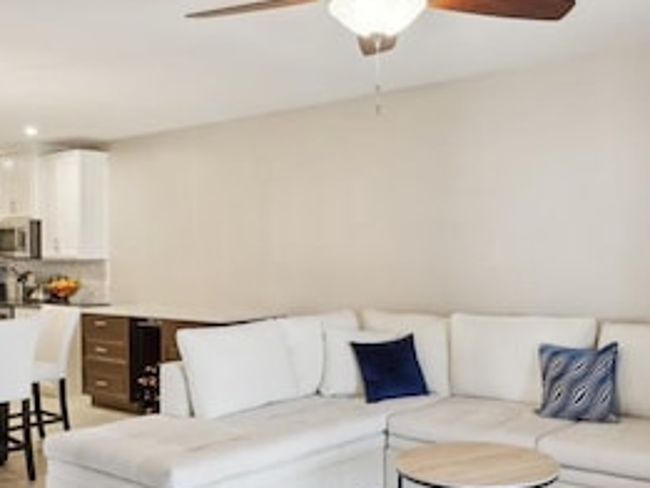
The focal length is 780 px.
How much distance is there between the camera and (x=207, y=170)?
6766 millimetres

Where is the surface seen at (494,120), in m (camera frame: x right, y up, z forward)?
(1.09, 0.79, 4.89)

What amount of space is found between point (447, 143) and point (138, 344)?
3120 millimetres

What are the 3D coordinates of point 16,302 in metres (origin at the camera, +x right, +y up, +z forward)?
(-3.22, -0.61, 8.43)

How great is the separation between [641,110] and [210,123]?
12.0 feet

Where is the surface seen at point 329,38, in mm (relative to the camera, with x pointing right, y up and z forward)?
(36, 1099, 4149)

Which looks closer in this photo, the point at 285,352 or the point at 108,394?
the point at 285,352

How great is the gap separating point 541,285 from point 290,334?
1562mm

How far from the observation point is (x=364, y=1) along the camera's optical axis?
242cm

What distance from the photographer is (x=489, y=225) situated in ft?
16.2

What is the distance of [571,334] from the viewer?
14.0ft

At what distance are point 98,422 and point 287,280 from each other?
1.85 metres

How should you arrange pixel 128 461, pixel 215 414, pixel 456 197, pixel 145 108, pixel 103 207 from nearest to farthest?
pixel 128 461 < pixel 215 414 < pixel 456 197 < pixel 145 108 < pixel 103 207

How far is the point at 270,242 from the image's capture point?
6.28m

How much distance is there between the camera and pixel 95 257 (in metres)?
7.74

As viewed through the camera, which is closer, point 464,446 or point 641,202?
point 464,446

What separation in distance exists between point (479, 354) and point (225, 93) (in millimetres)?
2520

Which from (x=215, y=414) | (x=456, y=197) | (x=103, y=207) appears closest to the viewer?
(x=215, y=414)

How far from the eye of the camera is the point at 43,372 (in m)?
5.27

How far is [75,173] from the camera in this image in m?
7.56

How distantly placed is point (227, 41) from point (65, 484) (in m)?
2.34

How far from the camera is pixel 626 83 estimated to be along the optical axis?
14.1ft

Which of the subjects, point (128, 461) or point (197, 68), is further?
point (197, 68)
